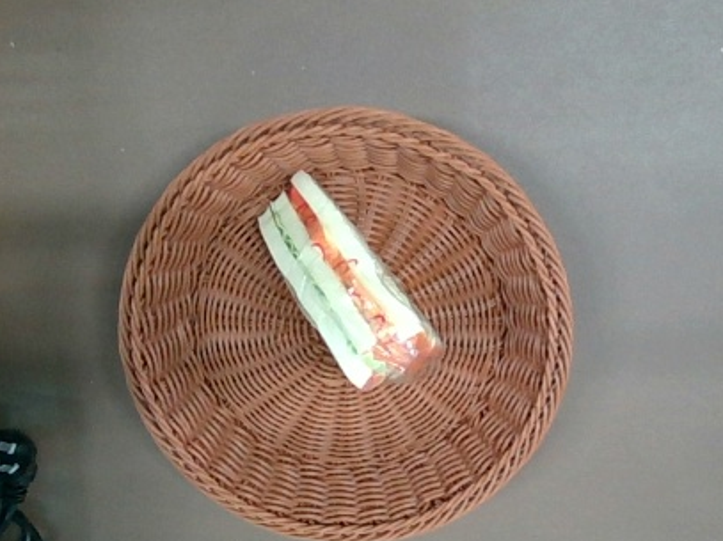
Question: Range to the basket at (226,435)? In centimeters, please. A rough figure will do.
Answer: 50 centimeters.

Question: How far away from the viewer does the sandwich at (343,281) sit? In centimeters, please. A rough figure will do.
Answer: 39 centimeters.

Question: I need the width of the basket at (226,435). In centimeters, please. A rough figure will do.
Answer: 29 centimeters.

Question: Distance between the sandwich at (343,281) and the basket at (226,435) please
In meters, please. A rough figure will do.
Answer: 0.18 meters.

